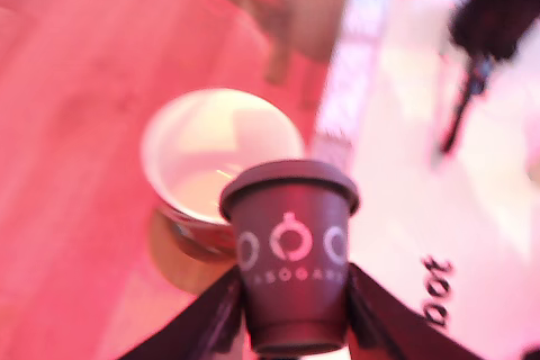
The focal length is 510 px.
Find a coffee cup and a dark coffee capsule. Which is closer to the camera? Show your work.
Coffee cup: at (218, 156), depth ≈ 31.5 cm
Dark coffee capsule: at (291, 252), depth ≈ 10.7 cm
Comparison: 10.7 < 31.5
Answer: dark coffee capsule
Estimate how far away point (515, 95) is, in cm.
41.9
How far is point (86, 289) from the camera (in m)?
0.295
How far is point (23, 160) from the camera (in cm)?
33.0
